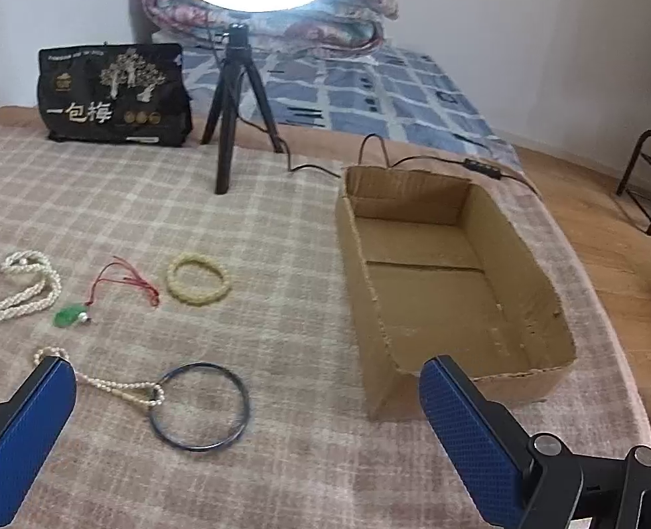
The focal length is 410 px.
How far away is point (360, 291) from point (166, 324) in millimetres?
155

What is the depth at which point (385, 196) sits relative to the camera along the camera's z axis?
44.7 centimetres

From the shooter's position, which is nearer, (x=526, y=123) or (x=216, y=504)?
(x=216, y=504)

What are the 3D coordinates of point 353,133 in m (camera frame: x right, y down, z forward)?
(0.053, -0.224, 0.685)

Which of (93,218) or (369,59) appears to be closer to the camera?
(93,218)

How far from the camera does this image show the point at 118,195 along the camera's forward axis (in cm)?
42.0

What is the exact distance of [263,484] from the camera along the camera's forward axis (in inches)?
8.99

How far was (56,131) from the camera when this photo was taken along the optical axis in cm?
49.2

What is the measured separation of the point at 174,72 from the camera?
470mm

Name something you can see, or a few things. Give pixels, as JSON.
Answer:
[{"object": "pearl bracelet", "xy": [114, 387]}]

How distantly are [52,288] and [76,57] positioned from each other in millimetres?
362

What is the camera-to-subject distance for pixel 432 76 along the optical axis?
3.859 feet

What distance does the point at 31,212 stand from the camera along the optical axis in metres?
0.369

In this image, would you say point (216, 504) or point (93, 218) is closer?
point (216, 504)

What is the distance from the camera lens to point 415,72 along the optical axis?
1.176 m

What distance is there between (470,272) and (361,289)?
0.165m

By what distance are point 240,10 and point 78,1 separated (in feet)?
2.139

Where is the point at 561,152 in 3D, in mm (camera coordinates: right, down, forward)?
(1191, -514, 1720)
